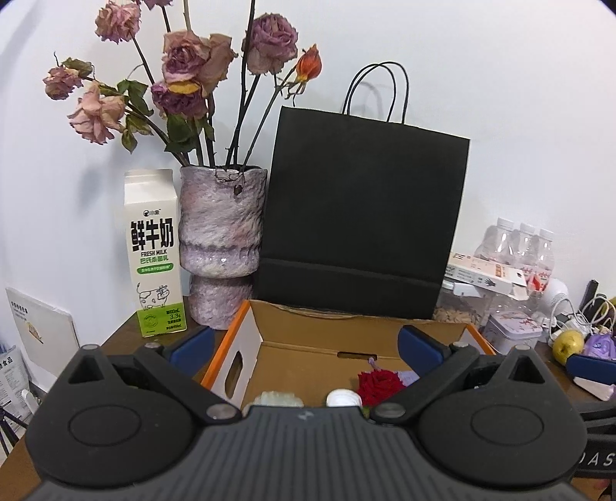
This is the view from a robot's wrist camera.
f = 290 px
Of the point at 176,165 and the point at 196,401, is the latter farther from the camera? Format: JSON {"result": false}
Say how far the point at 465,336 is from the point at 234,253. Use cm. Round it. Format: JSON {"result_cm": 35}
Find the distance between the point at 465,336 and the camera. Use cm. Round it. Format: JSON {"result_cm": 37}
What's the distance from my viewpoint to the point at 234,253, in cm? Round it. Format: JSON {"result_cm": 37}
How far from the camera would you say the point at 309,156 is, in cm? Round it. Format: JSON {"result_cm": 34}
Compute the norm of the vector from the point at 176,165 to the point at 418,34. Use cm. Round it. Format: JSON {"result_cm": 48}
Estimate, in the real 3D scene, the distance from the point at 309,156 to the point at 196,401. Use cm. Round it. Format: JSON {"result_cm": 32}
